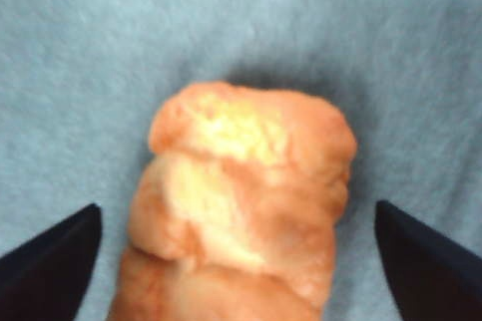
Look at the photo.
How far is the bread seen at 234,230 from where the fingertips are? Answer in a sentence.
From the end effector fingertips to the bread seen at 234,230 it is 1.9 centimetres.
